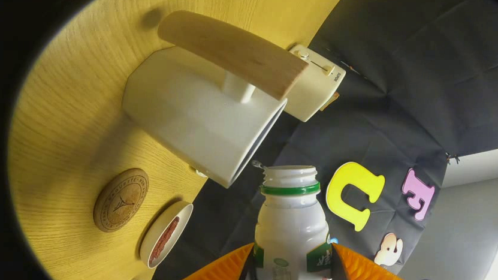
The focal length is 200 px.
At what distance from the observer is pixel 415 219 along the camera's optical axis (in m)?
0.649

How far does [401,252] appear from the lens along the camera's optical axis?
60.5cm

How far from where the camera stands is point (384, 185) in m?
0.696

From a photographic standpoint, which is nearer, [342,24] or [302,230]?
[302,230]

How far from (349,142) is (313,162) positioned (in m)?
0.187

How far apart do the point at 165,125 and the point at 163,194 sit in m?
0.210

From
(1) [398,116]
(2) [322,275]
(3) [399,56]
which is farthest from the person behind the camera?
(1) [398,116]

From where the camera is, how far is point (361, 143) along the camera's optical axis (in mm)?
734

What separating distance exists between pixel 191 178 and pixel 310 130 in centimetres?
53.3

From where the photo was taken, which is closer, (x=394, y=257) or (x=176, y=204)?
(x=176, y=204)

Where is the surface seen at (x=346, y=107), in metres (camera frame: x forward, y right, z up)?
(0.764, 0.408, 0.177)

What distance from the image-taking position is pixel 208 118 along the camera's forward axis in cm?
9.0

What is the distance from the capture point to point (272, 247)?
98 millimetres

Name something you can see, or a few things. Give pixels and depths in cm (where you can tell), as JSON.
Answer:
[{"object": "worktop", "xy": [87, 64]}, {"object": "round wooden coaster", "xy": [120, 200]}, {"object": "white cup", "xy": [195, 116], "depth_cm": 9.1}, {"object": "open juice bottle", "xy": [291, 244], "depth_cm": 9.3}]

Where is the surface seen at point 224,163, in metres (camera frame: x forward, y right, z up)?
(0.090, -0.012, -0.012)

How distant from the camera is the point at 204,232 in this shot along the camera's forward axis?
66.8 cm

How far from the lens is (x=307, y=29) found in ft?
1.314

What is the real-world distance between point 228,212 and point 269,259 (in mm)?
635
